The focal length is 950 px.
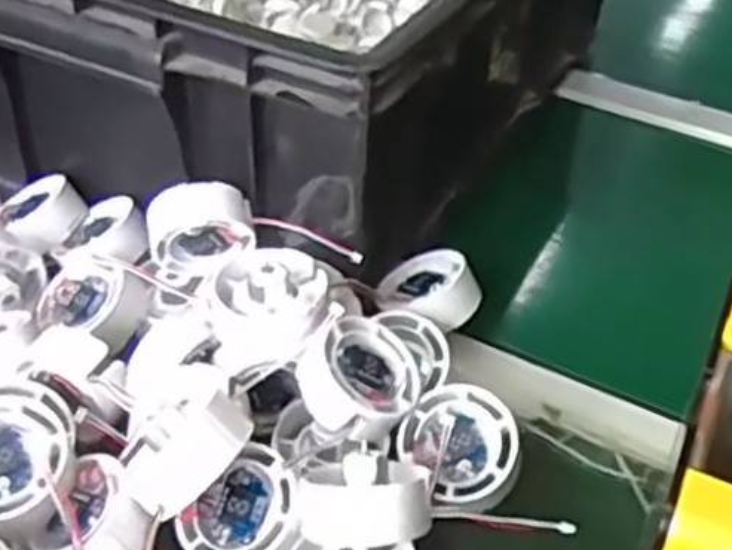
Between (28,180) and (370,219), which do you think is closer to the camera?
(370,219)

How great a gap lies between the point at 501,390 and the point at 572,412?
4.0cm

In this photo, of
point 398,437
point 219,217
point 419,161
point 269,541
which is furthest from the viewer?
point 419,161

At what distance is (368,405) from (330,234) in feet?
0.362

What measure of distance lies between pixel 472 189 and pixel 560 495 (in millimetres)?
258

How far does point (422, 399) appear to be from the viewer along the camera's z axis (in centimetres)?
44.6

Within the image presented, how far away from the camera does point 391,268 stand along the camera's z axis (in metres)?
0.540

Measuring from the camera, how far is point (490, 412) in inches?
17.26

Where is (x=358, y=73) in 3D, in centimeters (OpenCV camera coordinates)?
(-0.3, -9.2, 43.1)

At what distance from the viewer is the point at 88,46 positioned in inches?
19.27

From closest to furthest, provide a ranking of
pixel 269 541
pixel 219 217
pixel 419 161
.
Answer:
pixel 269 541 → pixel 219 217 → pixel 419 161

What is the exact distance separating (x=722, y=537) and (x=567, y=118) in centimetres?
56.5

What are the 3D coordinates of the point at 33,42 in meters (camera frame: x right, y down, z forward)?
(-0.175, -0.123, 0.502)

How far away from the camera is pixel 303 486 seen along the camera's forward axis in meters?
0.403

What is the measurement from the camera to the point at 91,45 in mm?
488

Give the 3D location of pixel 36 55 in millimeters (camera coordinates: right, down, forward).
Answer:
(-179, -119, 518)

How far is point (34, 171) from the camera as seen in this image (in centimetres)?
57.6

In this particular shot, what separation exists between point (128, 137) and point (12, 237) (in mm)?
91

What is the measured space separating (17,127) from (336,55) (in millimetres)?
238

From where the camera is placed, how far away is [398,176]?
0.524m

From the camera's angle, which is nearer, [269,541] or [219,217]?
[269,541]

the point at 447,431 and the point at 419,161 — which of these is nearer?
the point at 447,431

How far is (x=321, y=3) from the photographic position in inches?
28.06
